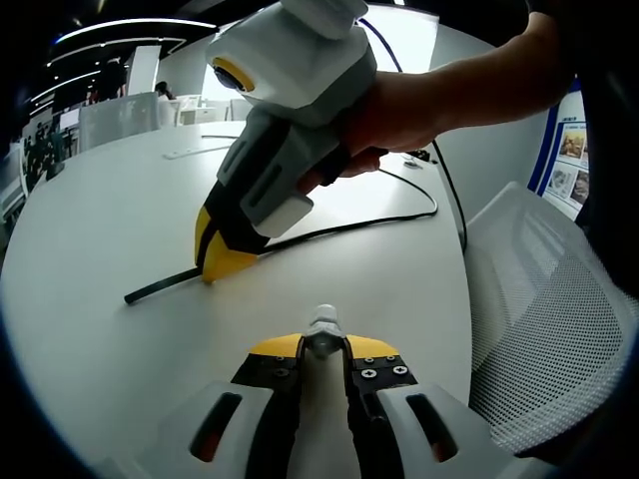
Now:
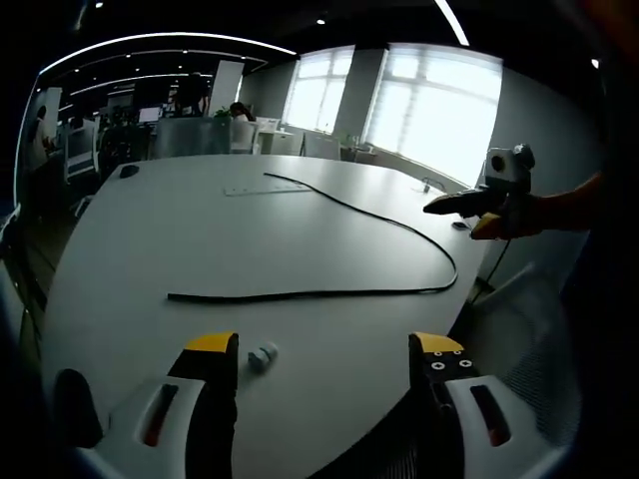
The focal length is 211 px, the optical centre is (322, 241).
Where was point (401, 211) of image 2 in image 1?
hidden
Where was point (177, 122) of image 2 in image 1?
[98, 107]
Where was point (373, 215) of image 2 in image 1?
hidden
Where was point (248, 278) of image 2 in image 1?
hidden
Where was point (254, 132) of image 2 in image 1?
[175, 112]
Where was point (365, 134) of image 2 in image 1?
hidden
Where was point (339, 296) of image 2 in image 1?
[352, 231]
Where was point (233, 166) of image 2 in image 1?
[166, 136]
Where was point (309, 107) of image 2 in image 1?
hidden
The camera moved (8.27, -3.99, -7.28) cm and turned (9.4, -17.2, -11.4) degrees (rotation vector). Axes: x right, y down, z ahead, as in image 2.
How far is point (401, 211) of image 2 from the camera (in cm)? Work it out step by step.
In image 1: hidden, so can't triangulate
Estimated depth ≈ 77.4 cm
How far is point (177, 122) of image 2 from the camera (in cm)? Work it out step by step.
In image 1: (98, 107)
Lens distortion: too large to triangulate
Estimated depth ≈ 76.1 cm
